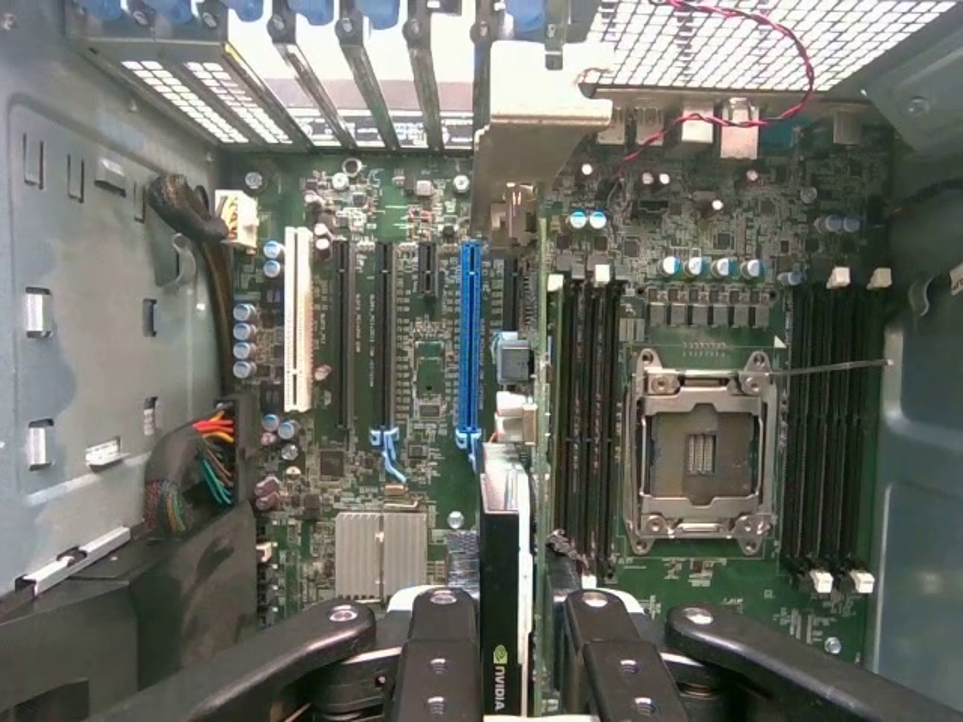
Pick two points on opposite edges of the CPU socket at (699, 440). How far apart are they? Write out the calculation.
Physical size ≈ 8.3 cm
Edge pixels: (698, 537), (701, 370)
Apparent size = √((701 - 698)² + (537 - 370)²) = 167 px
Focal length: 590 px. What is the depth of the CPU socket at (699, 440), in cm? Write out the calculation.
Depth = focal length × physical size / apparent size = 590 × 8.3 / 167 = 29.3 cm
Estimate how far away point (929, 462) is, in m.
0.27
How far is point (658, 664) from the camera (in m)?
0.09
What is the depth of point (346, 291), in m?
0.29
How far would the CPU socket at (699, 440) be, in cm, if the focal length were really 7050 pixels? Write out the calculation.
Depth = focal length × physical size / apparent size = 7050 × 8.3 / 167 = 350.4 cm
